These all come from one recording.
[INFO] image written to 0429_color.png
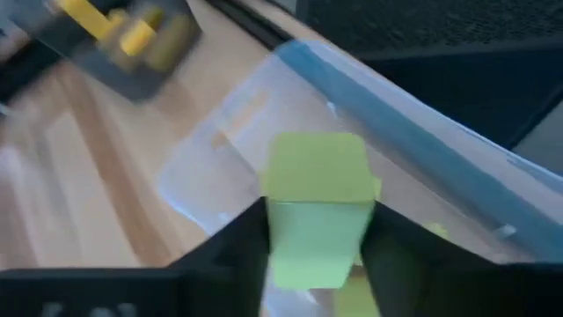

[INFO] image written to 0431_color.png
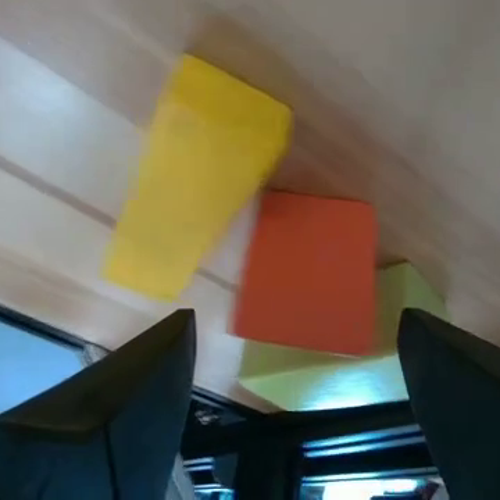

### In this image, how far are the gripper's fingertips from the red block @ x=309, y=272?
1.4 cm.

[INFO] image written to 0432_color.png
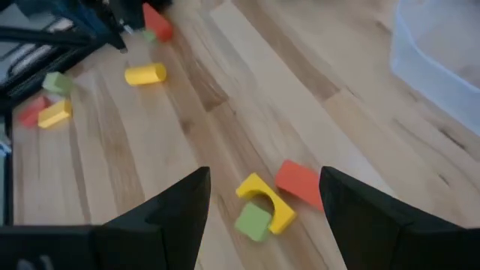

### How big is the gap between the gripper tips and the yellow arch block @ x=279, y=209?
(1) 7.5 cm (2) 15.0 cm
(2) 15.0 cm

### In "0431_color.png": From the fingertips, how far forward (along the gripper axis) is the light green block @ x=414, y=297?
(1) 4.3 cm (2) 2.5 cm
(2) 2.5 cm

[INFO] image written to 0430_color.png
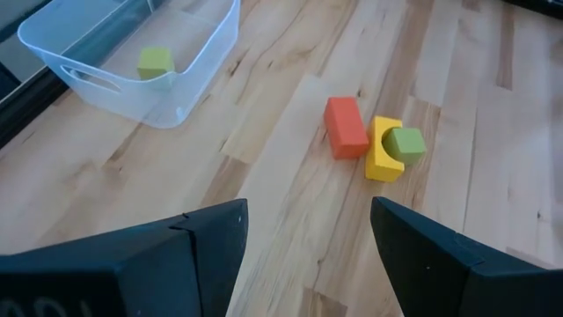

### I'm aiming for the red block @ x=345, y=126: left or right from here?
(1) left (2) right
(2) right

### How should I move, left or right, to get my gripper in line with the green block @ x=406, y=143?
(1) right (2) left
(1) right

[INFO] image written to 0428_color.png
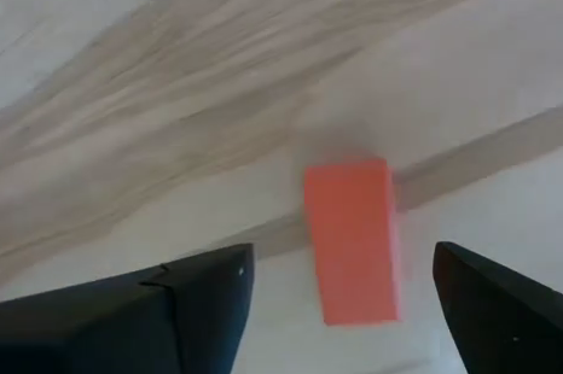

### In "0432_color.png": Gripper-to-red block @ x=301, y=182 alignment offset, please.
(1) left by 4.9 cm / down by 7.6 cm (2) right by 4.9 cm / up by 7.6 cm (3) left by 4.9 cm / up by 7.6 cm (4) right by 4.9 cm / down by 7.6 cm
(4) right by 4.9 cm / down by 7.6 cm

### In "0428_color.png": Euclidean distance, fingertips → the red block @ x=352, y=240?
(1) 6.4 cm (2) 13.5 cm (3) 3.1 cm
(3) 3.1 cm

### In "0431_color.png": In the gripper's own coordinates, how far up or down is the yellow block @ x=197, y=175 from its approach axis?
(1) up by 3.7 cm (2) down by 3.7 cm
(1) up by 3.7 cm

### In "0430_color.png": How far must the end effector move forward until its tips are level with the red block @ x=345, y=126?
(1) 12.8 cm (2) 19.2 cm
(2) 19.2 cm

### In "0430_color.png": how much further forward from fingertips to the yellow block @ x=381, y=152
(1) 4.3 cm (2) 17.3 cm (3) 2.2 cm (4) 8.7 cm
(2) 17.3 cm

